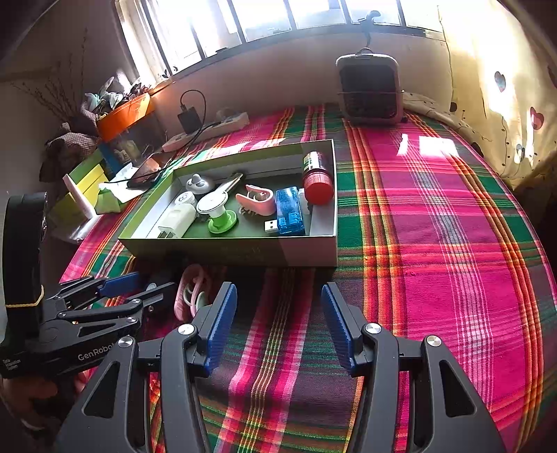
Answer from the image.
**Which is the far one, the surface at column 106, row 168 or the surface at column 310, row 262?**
the surface at column 106, row 168

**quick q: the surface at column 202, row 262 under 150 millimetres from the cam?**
no

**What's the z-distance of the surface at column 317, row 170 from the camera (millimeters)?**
196 millimetres

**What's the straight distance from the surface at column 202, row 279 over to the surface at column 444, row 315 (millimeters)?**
185 millimetres

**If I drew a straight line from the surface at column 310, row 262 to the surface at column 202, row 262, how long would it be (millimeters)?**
101 millimetres

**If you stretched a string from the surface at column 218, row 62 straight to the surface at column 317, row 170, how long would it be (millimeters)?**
538 millimetres

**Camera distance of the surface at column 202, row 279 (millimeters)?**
164 millimetres

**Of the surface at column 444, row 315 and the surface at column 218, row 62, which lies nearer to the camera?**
the surface at column 444, row 315

